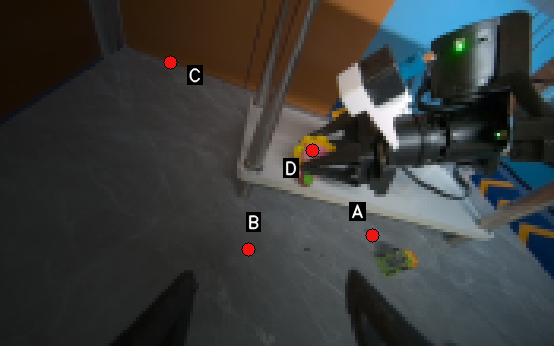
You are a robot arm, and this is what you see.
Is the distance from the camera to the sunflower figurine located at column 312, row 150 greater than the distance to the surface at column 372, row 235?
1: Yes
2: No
2
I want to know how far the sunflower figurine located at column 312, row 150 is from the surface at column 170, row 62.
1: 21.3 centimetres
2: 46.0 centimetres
2
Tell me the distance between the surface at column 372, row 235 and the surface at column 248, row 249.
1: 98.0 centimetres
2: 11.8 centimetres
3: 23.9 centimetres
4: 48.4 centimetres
3
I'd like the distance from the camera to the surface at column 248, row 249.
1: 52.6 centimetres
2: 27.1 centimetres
2
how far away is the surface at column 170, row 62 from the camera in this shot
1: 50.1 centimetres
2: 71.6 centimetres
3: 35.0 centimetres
1
